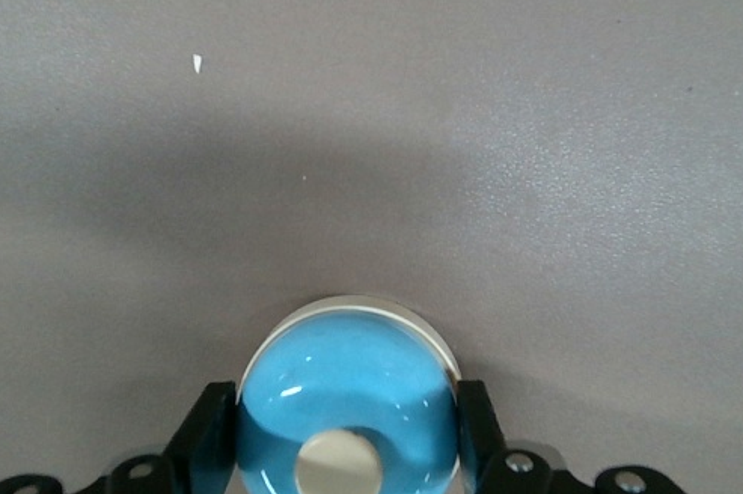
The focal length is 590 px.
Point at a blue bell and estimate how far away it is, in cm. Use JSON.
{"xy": [345, 442], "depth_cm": 12.8}
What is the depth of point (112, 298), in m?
0.17
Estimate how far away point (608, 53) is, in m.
0.16
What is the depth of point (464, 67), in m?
0.17
